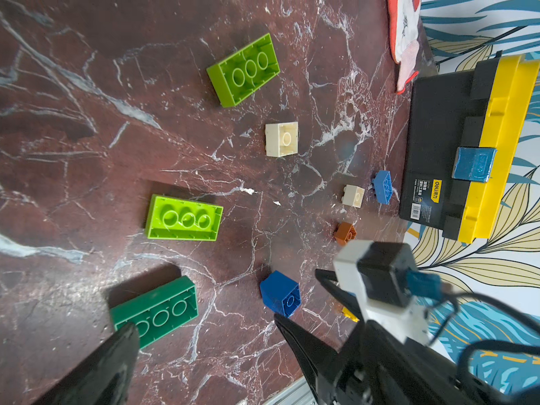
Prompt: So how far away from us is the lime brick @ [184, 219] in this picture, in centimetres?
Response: Approximately 19.2 centimetres

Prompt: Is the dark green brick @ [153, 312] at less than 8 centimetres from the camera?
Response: No

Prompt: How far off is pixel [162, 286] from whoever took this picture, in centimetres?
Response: Approximately 19.0 centimetres

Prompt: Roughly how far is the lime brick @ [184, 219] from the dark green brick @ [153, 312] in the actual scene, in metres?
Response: Approximately 0.073 metres

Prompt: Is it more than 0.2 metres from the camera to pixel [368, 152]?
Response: Yes

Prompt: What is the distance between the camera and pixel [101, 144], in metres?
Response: Approximately 0.145 metres

